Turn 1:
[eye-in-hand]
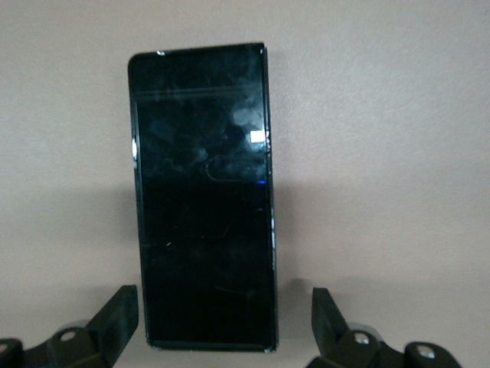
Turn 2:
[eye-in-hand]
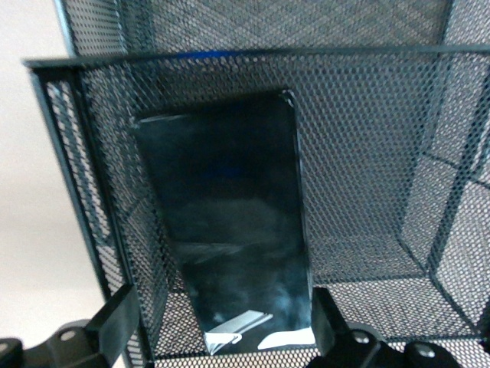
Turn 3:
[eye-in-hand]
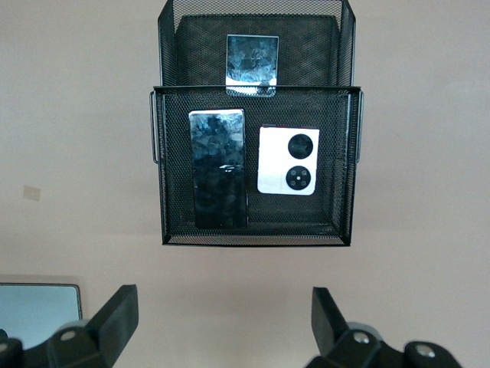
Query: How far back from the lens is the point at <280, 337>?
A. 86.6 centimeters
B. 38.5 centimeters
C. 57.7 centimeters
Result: C
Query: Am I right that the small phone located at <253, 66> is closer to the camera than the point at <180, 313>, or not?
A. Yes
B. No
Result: A
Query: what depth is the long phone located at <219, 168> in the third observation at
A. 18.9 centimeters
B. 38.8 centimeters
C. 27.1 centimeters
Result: B
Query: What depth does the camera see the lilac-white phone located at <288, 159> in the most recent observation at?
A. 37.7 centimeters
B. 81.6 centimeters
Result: A
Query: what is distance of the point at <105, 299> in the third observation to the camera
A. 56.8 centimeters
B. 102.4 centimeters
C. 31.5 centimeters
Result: A
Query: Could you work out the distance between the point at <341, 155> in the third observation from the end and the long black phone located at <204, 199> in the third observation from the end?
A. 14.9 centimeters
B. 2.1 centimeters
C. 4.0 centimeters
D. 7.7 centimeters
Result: D
